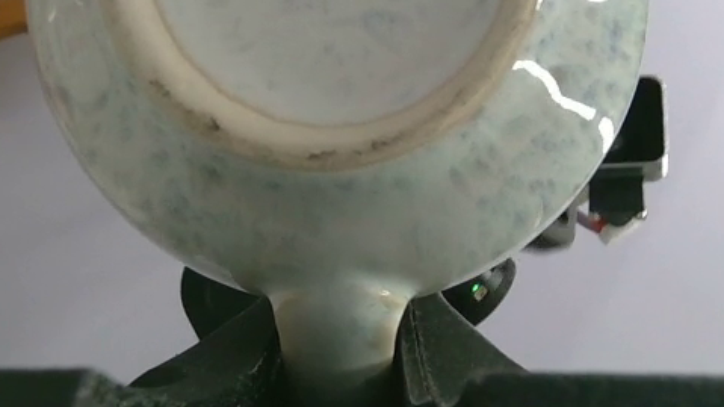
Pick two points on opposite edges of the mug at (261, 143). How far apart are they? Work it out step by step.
True size: about 9.1 cm
Opposite edges: (70, 143), (611, 143)
Size in the image = 611 - 70 = 541 px
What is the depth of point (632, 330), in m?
0.646
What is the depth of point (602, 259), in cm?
62.2
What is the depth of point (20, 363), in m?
0.541
